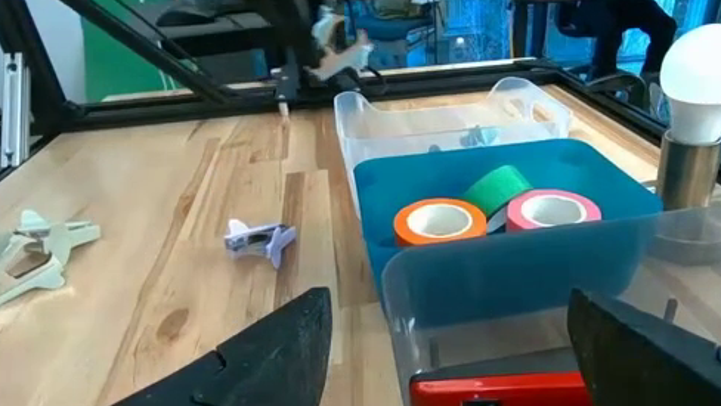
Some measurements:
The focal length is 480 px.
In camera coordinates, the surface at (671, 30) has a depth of 275 cm.
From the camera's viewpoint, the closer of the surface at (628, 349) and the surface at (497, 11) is the surface at (628, 349).
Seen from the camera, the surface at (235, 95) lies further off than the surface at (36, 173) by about 15 cm.
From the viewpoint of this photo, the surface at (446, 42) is 345 cm away.
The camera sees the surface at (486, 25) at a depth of 337 cm.
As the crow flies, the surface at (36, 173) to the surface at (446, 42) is 324 cm.
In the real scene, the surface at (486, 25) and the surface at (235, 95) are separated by 306 cm, point to point.
